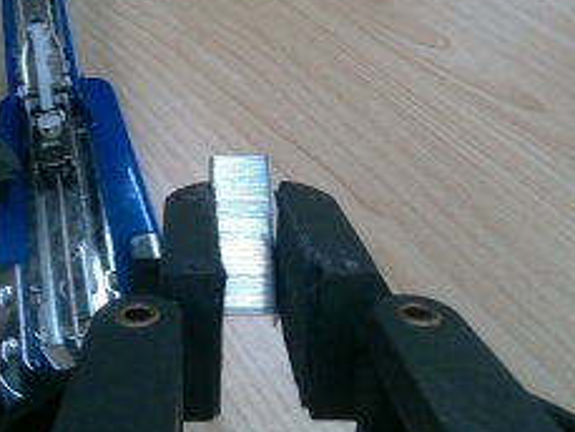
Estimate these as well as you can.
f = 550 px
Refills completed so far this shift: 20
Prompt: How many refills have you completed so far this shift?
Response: 20 refills

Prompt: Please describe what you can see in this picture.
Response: My two black gripper fingers are around a shiny silver strip of staples above a light wood-grain surface, with an open blue stapler on the left.

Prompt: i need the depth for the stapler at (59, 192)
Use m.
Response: 0.165 m

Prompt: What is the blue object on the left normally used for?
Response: Fastening sheets of paper together

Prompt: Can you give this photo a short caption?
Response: A strip of staples between black gripper jaws, beside an open blue stapler.

